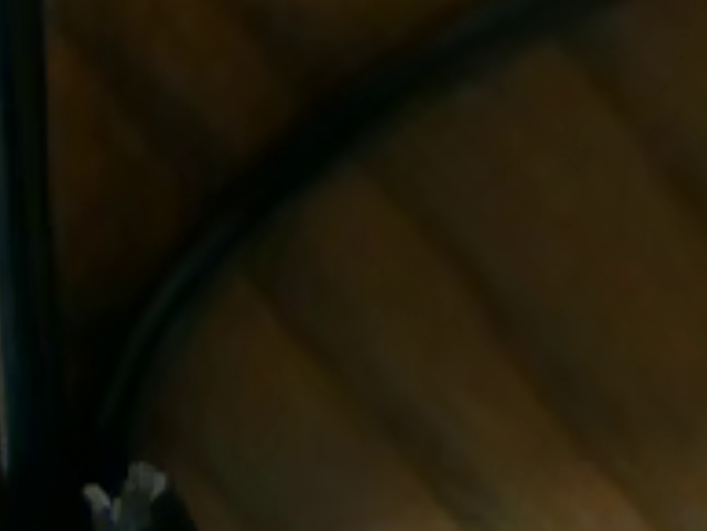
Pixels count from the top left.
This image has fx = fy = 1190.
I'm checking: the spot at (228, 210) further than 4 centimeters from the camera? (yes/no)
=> yes
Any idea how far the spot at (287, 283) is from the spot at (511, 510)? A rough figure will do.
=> 3 centimeters
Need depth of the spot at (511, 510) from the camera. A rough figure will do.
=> 11 centimeters
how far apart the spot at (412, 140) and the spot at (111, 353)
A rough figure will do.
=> 3 centimeters
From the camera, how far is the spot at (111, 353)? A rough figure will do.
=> 9 centimeters
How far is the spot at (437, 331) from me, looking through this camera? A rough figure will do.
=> 10 centimeters
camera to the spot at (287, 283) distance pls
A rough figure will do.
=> 9 centimeters
